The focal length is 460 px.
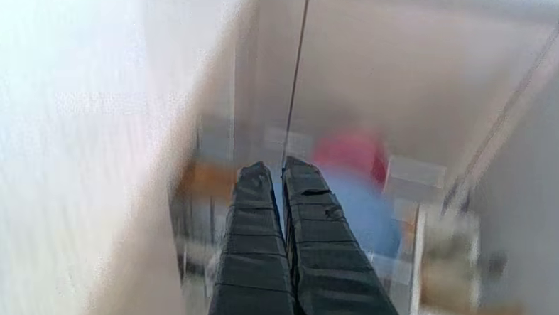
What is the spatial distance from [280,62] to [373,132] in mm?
202

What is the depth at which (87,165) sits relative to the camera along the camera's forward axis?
0.945 feet

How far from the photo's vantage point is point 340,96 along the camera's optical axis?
763 millimetres

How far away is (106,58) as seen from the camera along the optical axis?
13.91 inches

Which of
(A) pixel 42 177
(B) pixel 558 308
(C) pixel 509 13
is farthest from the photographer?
(C) pixel 509 13

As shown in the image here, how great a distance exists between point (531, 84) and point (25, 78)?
0.633m

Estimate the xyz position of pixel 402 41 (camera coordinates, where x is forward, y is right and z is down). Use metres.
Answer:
(0.669, 0.166, -0.157)

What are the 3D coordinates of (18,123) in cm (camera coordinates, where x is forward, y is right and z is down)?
(30.2, -17.8, -2.3)

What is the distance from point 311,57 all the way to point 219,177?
0.750 ft

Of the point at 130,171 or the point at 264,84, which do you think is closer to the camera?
the point at 130,171

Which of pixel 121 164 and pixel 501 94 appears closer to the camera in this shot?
pixel 121 164

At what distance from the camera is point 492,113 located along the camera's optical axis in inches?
28.52

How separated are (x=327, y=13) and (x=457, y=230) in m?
0.340

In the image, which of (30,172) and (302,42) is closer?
(30,172)

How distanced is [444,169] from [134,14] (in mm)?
613

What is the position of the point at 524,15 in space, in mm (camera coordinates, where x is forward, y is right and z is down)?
(609, 297, -171)

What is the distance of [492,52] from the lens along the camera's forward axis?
65.3 cm

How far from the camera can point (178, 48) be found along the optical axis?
370mm

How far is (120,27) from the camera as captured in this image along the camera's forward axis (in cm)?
38.3

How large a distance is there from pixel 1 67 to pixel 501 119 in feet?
2.181

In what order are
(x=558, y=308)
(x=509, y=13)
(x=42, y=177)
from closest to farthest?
(x=42, y=177) < (x=558, y=308) < (x=509, y=13)

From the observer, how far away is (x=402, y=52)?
0.682m

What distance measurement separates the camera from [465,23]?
63.2 cm
